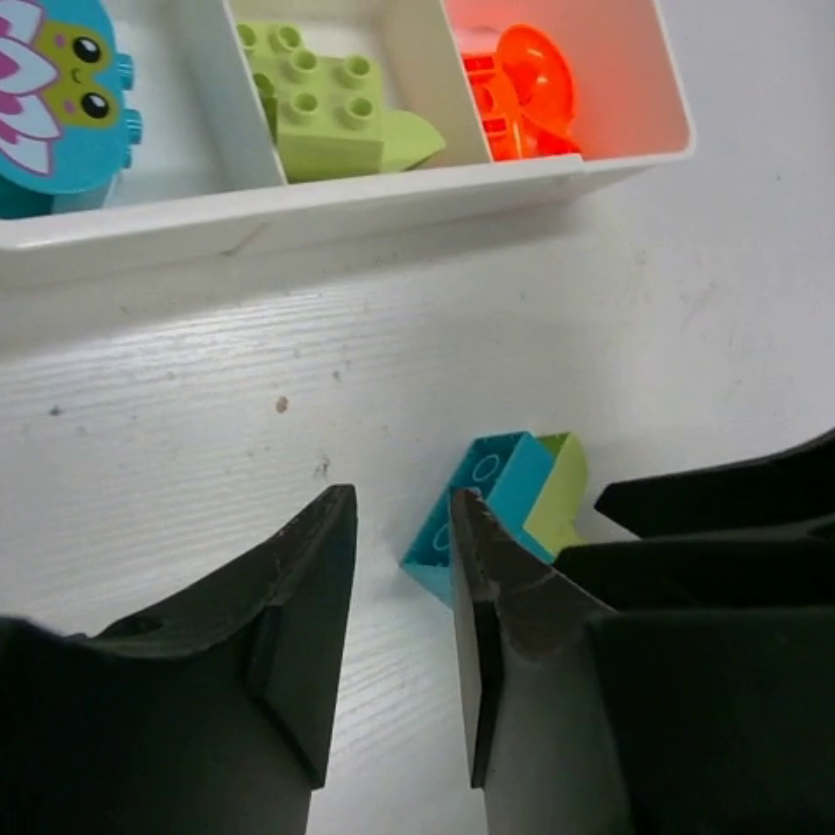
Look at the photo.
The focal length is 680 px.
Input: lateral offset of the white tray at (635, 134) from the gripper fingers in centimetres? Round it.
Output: 10 to the right
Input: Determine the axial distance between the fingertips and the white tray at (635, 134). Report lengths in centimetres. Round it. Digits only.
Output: 22
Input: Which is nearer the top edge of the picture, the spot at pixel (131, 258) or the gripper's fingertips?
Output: the spot at pixel (131, 258)
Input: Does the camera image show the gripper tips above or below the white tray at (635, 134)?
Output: below
